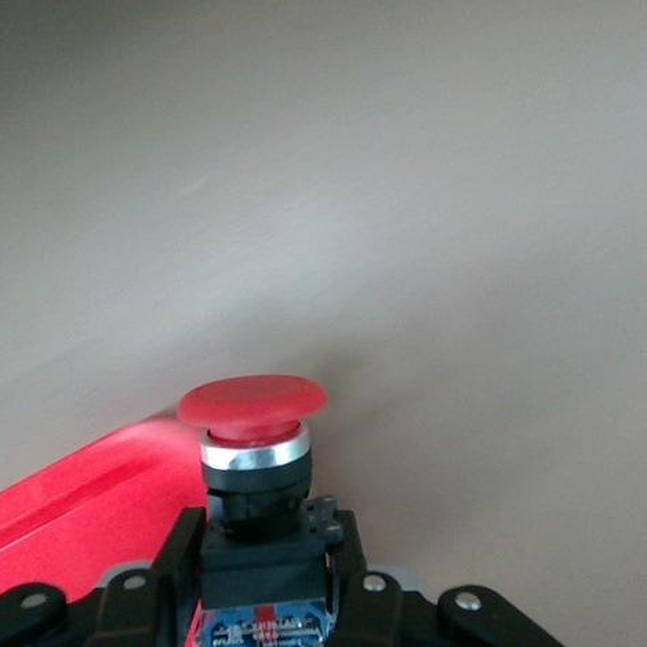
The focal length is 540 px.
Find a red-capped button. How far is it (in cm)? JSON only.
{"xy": [254, 410], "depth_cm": 13.6}
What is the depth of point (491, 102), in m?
0.246
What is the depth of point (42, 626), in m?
0.102
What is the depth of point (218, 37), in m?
0.242
